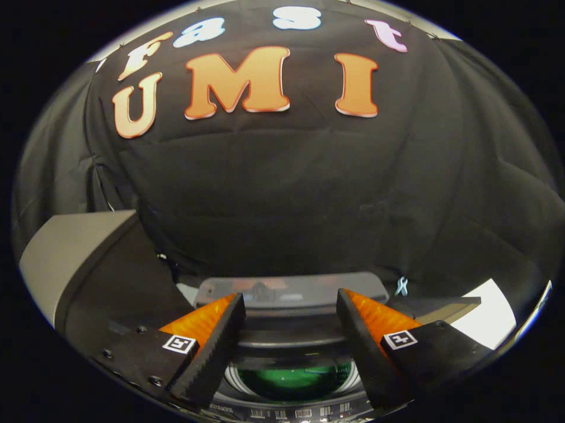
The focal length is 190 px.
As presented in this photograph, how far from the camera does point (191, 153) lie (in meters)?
0.636

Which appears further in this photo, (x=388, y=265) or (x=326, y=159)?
(x=388, y=265)

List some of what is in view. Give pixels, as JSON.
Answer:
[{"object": "raised lid", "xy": [291, 292]}, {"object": "washing machine", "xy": [291, 329]}]

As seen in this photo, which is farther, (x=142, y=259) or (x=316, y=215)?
(x=316, y=215)

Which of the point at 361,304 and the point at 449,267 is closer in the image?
the point at 361,304

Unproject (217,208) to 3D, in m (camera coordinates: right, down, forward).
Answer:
(-0.266, -0.014, 0.758)

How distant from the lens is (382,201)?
72.5cm

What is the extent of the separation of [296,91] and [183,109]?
1.337ft

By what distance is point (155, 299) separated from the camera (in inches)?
8.96

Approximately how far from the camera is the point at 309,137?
1.985ft

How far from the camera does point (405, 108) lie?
0.526 meters

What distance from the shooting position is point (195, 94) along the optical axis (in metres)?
0.516

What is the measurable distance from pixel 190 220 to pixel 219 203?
202 mm

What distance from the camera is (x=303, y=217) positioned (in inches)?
29.90

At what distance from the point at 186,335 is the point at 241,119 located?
2.190 ft

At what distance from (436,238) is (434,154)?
478 mm

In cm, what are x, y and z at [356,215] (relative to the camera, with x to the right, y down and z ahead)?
(30.8, 1.9, 75.9)

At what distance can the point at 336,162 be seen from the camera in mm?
647
